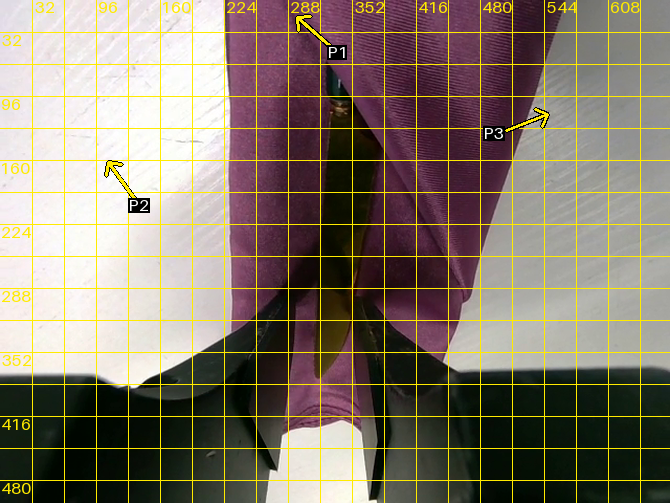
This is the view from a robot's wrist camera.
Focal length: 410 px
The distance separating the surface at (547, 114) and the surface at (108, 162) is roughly 14.7 cm.
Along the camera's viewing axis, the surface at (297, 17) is 10.6 cm out.
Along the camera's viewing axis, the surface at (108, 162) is 14.2 cm out.
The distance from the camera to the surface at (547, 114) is 12.6 cm.
